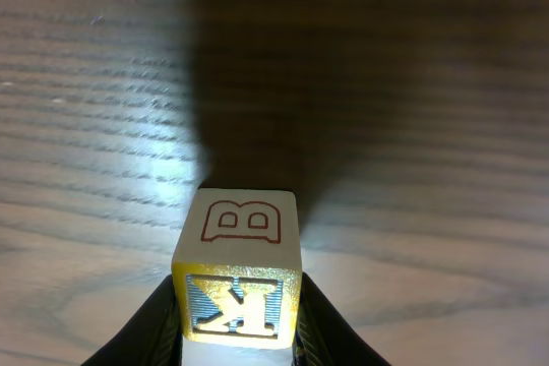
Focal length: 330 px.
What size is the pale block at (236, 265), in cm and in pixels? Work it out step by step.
Real size ≈ 4.2 cm
Edges: (234, 345), (239, 189)
Size in the image = sqrt((239 - 234)^2 + (345 - 189)^2) = 156 px
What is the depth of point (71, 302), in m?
0.135
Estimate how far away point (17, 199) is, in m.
0.109
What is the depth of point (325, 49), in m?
0.077
